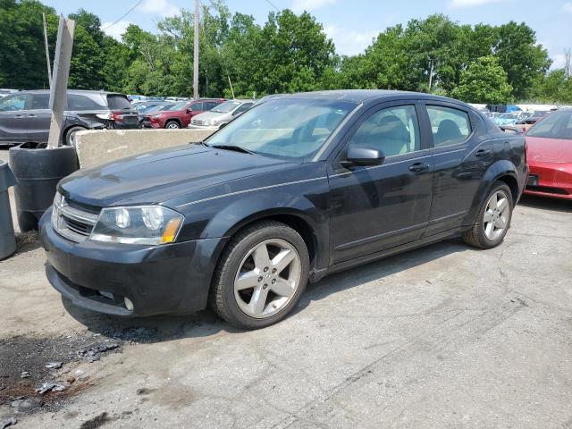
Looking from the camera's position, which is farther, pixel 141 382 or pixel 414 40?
pixel 414 40

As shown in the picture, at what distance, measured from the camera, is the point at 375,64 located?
56.2 m

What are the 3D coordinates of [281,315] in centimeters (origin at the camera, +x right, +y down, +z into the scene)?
(-3, 74, 362)

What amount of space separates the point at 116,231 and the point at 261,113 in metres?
2.06

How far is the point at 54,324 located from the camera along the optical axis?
11.9 feet

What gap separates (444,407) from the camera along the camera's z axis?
2680mm

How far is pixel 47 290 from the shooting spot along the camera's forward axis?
4.23 meters

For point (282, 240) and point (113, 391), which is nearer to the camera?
point (113, 391)

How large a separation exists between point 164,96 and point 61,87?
5778 cm

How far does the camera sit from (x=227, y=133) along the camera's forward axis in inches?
181

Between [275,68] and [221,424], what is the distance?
53.2 m

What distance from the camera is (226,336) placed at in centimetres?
345

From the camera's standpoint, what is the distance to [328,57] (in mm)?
55125

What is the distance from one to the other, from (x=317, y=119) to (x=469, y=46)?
2902 inches

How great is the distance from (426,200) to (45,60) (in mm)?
74491

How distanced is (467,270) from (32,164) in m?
4.66

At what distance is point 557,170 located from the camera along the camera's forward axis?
7.21 m

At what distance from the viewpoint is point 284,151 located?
3.91 m

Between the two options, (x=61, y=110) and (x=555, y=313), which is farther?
(x=61, y=110)

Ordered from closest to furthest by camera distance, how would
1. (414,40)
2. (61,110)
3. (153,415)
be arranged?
1. (153,415)
2. (61,110)
3. (414,40)

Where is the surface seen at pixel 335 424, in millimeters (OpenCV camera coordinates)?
(254, 1071, 2537)

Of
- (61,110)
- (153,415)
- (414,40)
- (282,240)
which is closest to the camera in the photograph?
(153,415)

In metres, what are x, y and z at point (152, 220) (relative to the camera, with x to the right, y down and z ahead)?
(-0.82, 0.04, 3.04)
